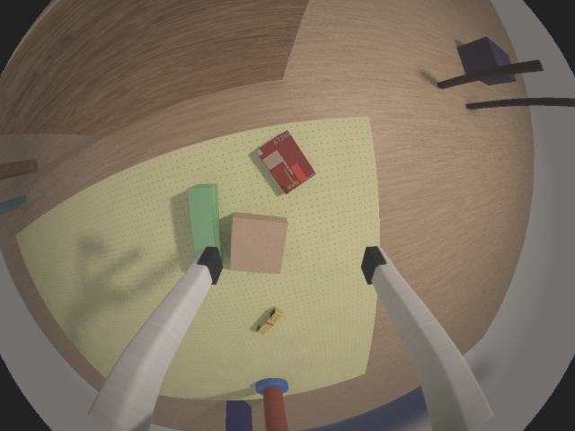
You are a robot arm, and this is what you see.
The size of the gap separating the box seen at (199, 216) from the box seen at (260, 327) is 4.8 inches.
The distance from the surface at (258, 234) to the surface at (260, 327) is 7.3 inches.
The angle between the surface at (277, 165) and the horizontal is 0 deg.
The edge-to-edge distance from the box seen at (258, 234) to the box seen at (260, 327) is 3.4 inches.
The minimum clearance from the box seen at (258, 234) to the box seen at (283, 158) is 1.3 inches.
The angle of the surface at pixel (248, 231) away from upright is 90 deg.
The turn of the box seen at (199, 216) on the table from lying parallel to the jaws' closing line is 88 deg.
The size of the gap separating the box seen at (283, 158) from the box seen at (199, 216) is 2.6 inches.
